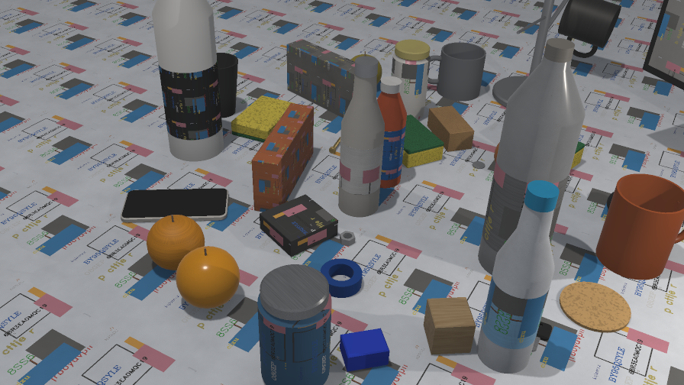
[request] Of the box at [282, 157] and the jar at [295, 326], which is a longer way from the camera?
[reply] the box
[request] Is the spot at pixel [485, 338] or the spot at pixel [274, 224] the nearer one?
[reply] the spot at pixel [485, 338]
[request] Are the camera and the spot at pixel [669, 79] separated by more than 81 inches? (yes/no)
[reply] no
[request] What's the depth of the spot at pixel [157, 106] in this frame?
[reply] about 48.9 inches
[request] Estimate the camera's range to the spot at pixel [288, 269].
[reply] about 27.5 inches
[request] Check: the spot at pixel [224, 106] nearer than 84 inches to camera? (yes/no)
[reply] yes
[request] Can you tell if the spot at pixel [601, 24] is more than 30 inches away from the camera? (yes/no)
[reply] yes
